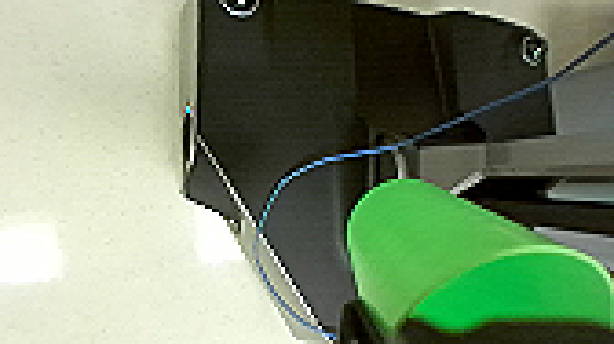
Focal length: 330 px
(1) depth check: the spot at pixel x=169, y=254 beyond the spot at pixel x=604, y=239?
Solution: Yes
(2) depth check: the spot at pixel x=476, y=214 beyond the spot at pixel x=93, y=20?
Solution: No
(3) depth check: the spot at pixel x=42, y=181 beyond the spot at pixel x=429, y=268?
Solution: Yes
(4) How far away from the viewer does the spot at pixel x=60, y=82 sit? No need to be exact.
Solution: Close to 64 centimetres.
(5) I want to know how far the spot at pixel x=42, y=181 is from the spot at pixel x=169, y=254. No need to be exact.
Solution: Roughly 28 centimetres in a straight line.
